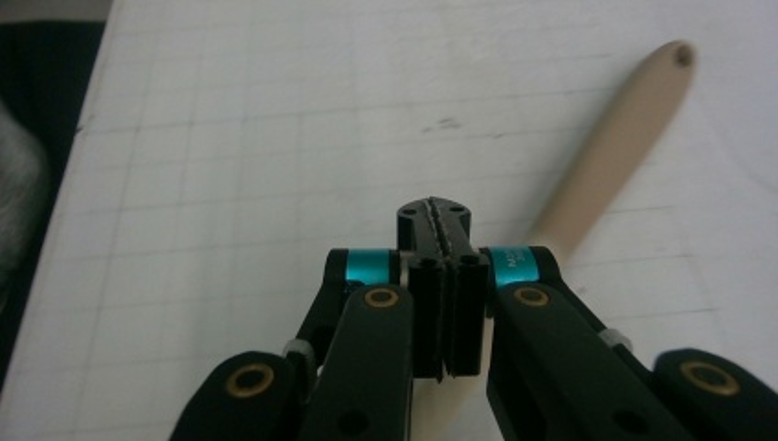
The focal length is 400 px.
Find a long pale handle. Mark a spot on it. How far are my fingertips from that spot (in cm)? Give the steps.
Where the fingertips would meet: at (420, 243), depth ≈ 11.2 cm
Long pale handle: at (635, 118), depth ≈ 16.5 cm
Ahead = object depth − fingertip depth = 16.5 − 11.2 = 5.3 cm
Right of the fingertips ≈ 9.4 cm
Down from the fingertips ≈ -4.9 cm
Total distance = √(ahead² + right² + down²) = √(5.3² + 9.4² + (-4.9)²) = 11.9 cm
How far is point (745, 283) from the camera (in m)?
0.139
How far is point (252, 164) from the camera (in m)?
0.164
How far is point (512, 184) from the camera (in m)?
0.157
